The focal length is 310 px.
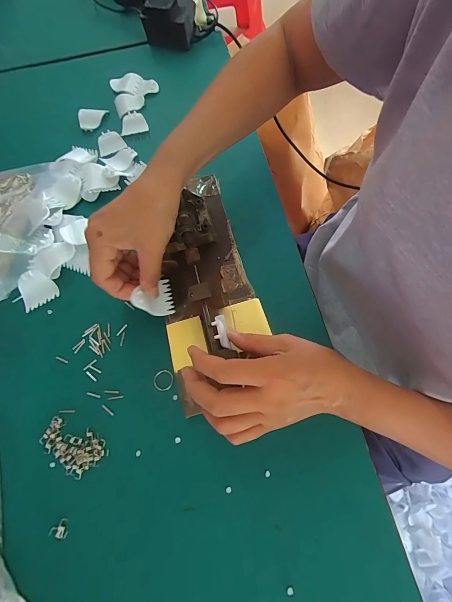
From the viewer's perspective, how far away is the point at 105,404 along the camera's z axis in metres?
0.348

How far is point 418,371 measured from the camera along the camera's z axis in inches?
11.11

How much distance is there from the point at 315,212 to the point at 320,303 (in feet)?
1.900

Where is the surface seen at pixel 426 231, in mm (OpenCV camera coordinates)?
(137, -48, 192)

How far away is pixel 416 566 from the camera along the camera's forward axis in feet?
2.335

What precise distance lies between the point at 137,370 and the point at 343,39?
382mm

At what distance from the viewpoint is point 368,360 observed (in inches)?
14.85

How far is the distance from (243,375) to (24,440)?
0.806 ft

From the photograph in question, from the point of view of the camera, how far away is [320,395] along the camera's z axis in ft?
0.899

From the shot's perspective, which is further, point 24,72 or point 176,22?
point 24,72

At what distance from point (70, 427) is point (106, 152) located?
13.87 inches

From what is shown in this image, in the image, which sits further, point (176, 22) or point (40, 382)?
point (176, 22)

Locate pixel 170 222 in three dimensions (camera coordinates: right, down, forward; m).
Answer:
(-0.050, -0.080, 0.298)

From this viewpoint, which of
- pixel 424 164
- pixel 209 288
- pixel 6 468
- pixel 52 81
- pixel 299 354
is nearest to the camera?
pixel 424 164

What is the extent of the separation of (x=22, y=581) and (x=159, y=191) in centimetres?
36.1

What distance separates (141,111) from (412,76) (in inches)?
15.12

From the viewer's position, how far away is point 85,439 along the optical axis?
0.340 m

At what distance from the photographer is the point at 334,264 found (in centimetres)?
35.6

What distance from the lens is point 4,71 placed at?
51.4 centimetres

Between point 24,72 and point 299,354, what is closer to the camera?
point 299,354

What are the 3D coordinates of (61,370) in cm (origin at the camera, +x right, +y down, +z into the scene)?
(-17.5, 7.0, 36.5)

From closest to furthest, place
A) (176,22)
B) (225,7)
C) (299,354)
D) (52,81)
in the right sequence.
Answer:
(299,354)
(176,22)
(52,81)
(225,7)

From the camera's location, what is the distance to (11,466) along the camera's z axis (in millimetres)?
342
